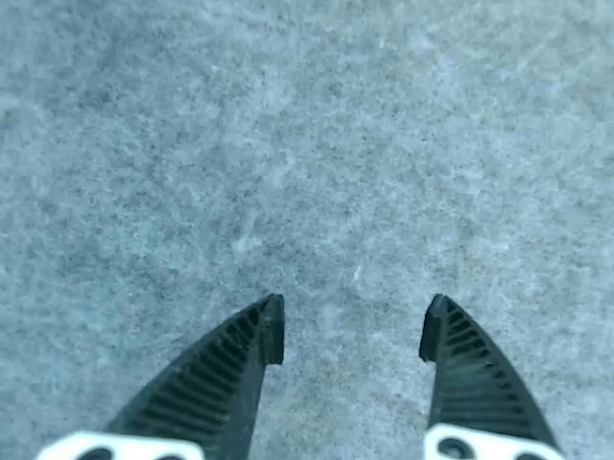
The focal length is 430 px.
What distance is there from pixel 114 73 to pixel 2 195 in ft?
0.175

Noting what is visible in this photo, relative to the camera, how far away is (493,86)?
0.461 feet

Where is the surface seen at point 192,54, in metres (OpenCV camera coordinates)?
(-0.041, -0.058, 0.142)

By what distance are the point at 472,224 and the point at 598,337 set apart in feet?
0.172

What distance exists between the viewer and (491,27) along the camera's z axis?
142mm

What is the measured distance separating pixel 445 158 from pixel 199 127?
8.0 centimetres

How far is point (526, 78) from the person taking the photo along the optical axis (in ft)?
0.461

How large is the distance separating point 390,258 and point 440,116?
4.8 cm

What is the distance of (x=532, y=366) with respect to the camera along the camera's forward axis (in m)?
0.135

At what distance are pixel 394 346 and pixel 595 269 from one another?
0.220 ft

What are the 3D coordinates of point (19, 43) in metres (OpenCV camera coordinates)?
(-0.099, -0.062, 0.143)

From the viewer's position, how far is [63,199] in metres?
0.139

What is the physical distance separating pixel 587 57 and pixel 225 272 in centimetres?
13.7

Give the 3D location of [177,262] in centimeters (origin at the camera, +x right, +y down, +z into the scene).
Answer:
(-4.4, 1.0, 13.7)

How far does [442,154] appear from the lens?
0.138m

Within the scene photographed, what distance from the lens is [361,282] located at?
136mm

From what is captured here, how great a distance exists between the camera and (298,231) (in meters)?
0.137

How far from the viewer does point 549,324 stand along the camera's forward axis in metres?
0.135
